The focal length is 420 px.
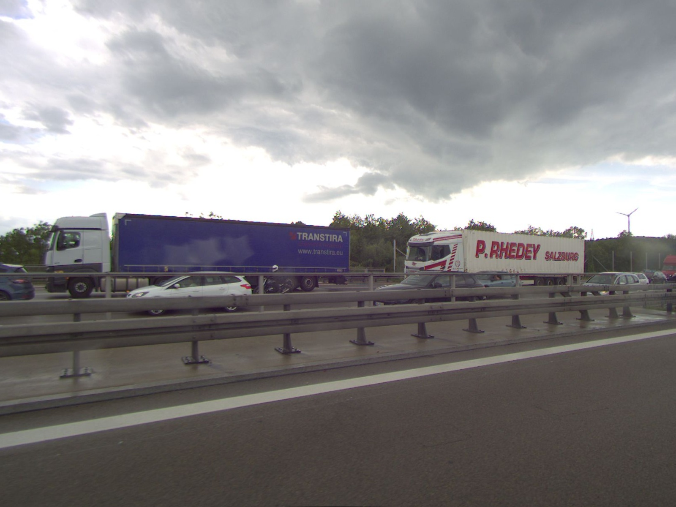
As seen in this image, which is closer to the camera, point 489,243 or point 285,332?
point 285,332

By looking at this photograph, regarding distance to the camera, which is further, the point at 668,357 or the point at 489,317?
the point at 489,317

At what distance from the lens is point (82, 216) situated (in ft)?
64.6

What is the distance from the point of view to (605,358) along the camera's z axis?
6151mm

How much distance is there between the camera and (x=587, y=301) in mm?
9914

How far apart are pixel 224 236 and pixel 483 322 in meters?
17.4

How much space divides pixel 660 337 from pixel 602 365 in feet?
10.9

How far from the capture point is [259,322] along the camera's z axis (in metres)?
5.73

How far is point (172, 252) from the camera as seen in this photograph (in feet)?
71.3

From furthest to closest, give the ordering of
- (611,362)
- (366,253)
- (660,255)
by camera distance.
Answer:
(660,255), (366,253), (611,362)

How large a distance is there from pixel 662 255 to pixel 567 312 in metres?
55.3

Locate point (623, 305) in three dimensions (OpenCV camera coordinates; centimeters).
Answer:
(777, 136, 1130)

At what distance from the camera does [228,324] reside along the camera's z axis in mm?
5484

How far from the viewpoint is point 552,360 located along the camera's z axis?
20.0 feet

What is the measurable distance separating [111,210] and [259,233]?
7.63m

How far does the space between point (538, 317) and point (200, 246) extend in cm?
1775

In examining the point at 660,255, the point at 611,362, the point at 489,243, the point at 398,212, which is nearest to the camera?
the point at 611,362

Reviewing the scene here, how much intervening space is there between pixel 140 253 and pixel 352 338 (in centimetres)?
1749

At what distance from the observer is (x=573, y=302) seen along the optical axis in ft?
31.4

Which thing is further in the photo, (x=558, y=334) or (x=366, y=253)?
(x=366, y=253)

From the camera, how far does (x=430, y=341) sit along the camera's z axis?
22.7ft

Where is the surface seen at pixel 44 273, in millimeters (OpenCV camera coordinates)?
(-4117, 263, 5838)

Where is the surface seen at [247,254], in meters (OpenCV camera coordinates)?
(-5.19, 0.07, 23.78)
